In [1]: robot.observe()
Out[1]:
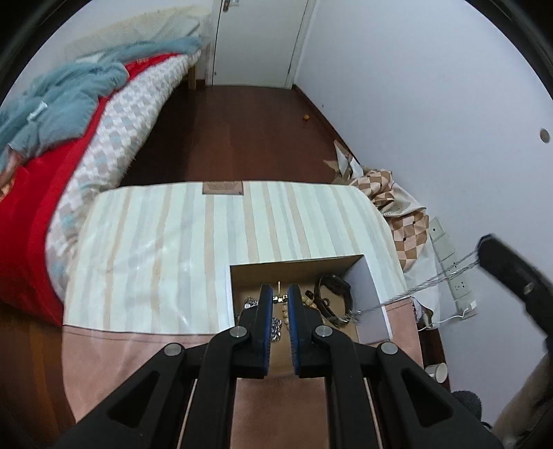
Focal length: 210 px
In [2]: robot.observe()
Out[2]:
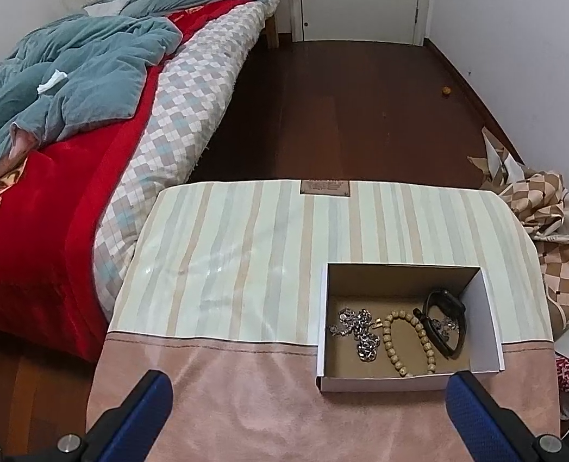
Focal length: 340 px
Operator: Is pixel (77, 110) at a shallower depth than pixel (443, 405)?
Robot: No
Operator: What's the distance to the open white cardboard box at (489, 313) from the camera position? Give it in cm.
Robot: 28.4 centimetres
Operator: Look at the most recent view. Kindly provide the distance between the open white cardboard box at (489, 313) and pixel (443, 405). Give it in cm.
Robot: 11.2 centimetres
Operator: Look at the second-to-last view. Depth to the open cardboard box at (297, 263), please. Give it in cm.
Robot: 24.2 centimetres
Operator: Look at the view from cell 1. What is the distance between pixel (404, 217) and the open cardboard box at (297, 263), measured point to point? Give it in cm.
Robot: 68.7 centimetres
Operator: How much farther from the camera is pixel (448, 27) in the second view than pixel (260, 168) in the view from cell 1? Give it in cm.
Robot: 49.9 centimetres
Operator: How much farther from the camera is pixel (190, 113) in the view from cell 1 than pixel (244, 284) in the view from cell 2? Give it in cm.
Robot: 90.4 centimetres
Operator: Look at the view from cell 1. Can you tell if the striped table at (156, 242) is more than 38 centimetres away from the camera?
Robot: No
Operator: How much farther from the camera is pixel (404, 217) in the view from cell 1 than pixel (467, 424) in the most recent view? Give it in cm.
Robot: 64.9 centimetres
